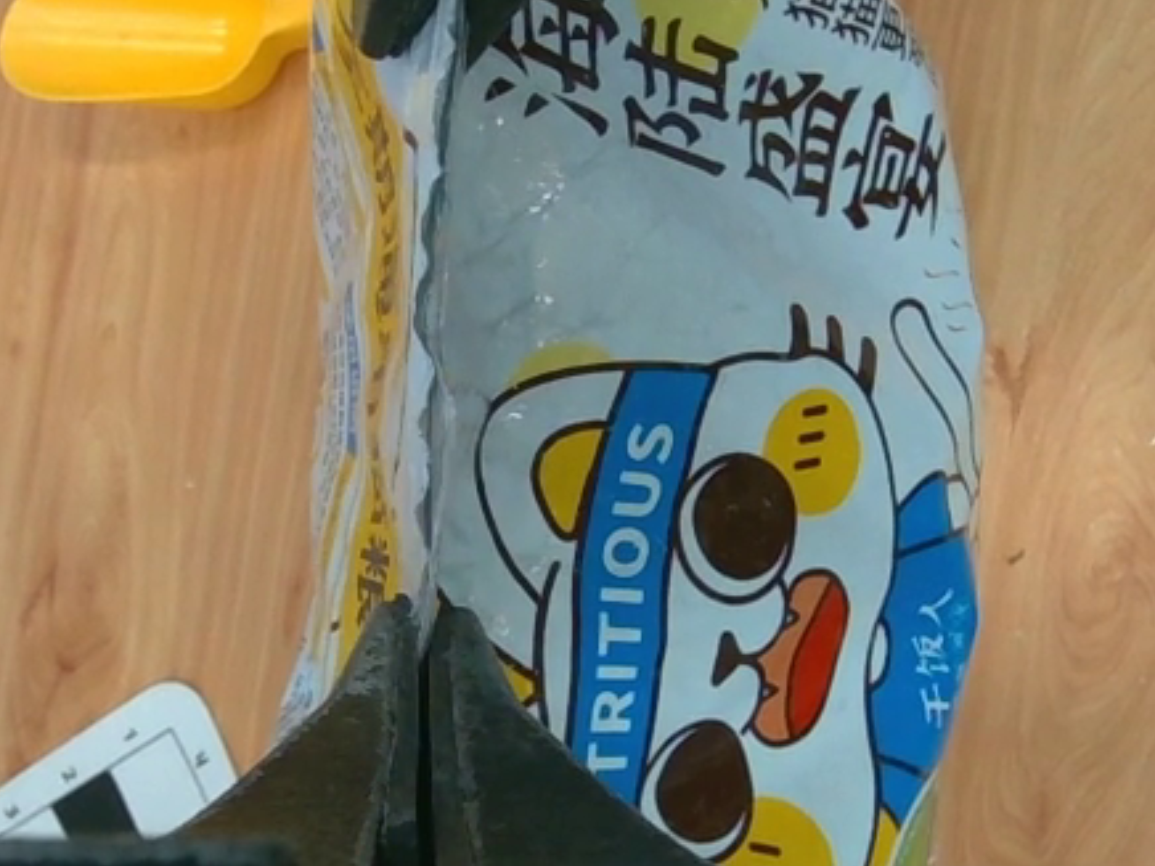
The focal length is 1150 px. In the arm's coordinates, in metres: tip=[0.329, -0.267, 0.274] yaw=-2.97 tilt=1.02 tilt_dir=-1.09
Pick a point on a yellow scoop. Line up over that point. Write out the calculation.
Yellow scoop: at (165, 27)
Spot straight below the gripper: (536, 618)
Error right in the picture ≈ -0.210 m
Error up in the picture ≈ 0.210 m
Picture right, in the arm's axes = (cos(yaw), sin(yaw)) = (cos(-2.97), sin(-2.97)) = (-0.985, -0.171)
Picture up, in the arm's axes = (-sin(yaw), cos(yaw)) = (0.171, -0.985)
Move = error right × picture right + error up × picture up = -0.210 × (-0.985, -0.171) + 0.210 × (0.171, -0.985) = (0.243, -0.171) m
Goal = tip + move = (0.329, -0.267) + (0.243, -0.171) = (0.572, -0.438) m
Length of the move = √(0.243² + (-0.171)²) = 0.297 m
Already lined up (within 0.02 m)? 0.297 ≥ 0.02, so no
